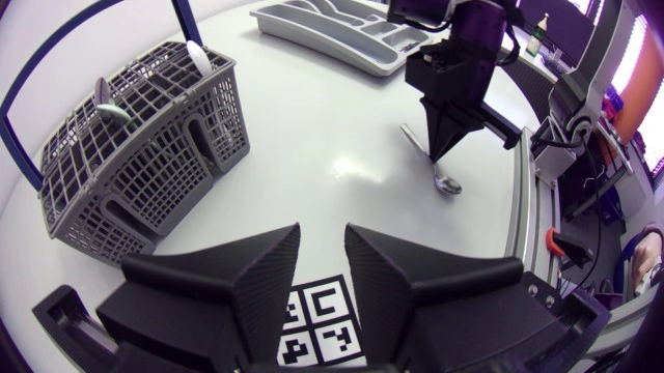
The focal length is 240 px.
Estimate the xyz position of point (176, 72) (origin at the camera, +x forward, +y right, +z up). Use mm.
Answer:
(169, -130, 87)

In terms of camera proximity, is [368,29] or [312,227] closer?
[312,227]

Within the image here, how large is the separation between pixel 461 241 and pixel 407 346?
231 millimetres

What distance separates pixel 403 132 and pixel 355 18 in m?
0.394

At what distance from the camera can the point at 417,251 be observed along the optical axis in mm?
62

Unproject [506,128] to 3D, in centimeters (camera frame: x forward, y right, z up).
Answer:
(16.8, 17.2, 3.7)

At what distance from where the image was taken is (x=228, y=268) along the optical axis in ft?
0.152

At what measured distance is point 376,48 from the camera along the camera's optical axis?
405mm

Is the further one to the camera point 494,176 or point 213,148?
point 494,176

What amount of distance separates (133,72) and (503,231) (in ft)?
1.563

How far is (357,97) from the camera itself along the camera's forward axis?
34.3 centimetres

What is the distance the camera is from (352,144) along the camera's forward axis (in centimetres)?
28.8

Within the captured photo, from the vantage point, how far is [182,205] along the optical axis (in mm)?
208

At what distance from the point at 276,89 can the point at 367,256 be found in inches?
12.72

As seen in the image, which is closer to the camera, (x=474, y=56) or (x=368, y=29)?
(x=474, y=56)

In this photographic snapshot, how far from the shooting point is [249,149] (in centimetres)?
26.9

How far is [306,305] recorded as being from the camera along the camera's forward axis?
0.131 meters

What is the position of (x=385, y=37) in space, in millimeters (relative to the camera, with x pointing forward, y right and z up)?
(416, 129, 269)

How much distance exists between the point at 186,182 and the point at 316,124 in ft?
0.580

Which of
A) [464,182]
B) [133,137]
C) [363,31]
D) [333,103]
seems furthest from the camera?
[363,31]

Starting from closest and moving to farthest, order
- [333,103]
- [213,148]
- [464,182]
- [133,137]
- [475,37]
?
[133,137], [475,37], [213,148], [464,182], [333,103]

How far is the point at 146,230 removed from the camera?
0.647 ft

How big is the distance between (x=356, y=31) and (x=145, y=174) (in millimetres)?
431
